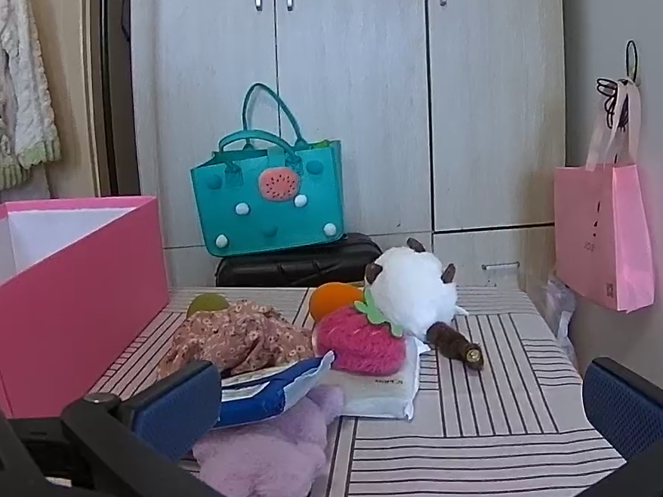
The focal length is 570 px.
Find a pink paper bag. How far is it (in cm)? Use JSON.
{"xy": [602, 237], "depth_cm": 96.6}
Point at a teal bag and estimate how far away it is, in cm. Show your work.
Location: (263, 200)
Endpoints: (191, 178), (340, 156)
Apparent size = sqrt((340 - 191)^2 + (178 - 156)^2) = 151 px
Real size: about 29.7 cm
Depth = focal length * real size / apparent size = 570 * 29.7 / 151 = 112.1 cm
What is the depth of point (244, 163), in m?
1.045
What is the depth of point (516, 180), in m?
1.324
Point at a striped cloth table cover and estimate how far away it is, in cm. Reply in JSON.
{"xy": [502, 442], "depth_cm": 30.9}
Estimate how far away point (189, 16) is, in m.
1.124
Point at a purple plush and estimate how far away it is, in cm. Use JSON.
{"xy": [266, 466], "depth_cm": 23.7}
